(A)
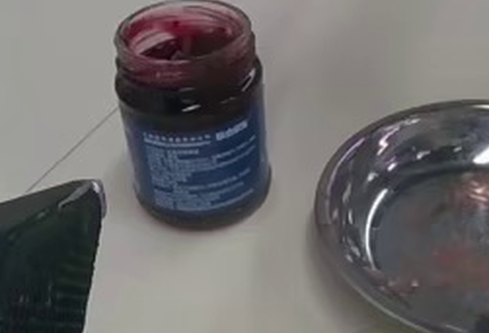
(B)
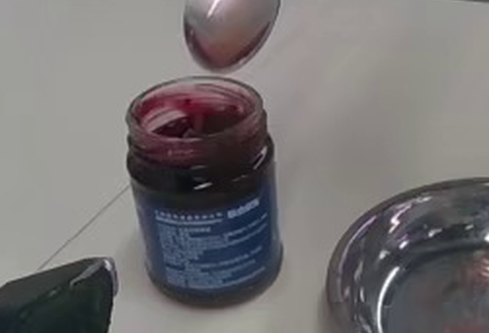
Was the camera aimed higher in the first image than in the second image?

no

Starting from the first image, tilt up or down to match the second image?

up

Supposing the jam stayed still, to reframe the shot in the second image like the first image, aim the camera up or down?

down

